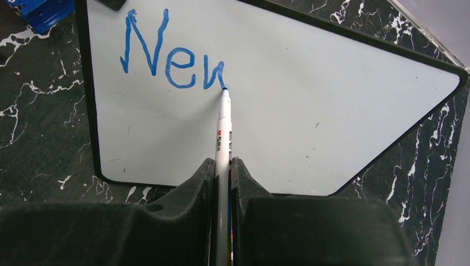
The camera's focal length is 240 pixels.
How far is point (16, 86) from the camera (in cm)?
24.9
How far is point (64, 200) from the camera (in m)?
0.251
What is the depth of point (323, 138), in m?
0.240
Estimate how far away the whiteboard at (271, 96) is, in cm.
20.5
